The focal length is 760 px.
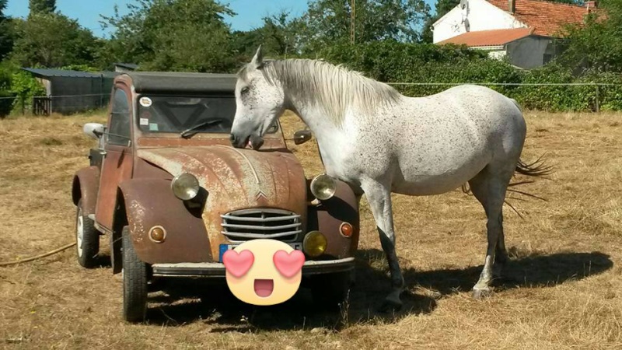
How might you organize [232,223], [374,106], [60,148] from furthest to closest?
1. [60,148]
2. [374,106]
3. [232,223]

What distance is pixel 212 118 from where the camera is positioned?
6.26 meters

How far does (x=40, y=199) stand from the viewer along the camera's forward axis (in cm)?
1055

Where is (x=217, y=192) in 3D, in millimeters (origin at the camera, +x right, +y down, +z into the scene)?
(-597, 111, 4840)

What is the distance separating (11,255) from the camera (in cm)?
735

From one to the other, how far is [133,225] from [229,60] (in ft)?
104

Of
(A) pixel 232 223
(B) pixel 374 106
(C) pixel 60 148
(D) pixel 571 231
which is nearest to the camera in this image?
(A) pixel 232 223

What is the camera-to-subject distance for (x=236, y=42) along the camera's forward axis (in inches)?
1559

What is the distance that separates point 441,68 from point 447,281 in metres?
23.3

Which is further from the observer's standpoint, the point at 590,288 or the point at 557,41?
the point at 557,41

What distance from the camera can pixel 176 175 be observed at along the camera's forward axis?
16.6 ft

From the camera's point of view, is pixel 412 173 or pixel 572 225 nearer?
pixel 412 173

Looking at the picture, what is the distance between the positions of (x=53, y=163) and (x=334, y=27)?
34643 mm

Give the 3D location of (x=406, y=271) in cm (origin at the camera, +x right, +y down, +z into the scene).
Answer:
(86, 87, 686)

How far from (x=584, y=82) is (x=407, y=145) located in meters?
20.6

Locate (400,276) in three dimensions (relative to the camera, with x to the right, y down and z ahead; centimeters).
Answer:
(67, 76, 568)

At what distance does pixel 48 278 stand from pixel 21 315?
1.25 meters

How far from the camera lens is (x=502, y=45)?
130 ft

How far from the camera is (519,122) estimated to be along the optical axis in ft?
21.0

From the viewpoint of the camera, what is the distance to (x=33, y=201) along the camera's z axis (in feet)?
34.1

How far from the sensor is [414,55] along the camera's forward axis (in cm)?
2975

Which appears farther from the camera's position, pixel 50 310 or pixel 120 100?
pixel 120 100

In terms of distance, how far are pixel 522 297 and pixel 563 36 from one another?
3627 cm
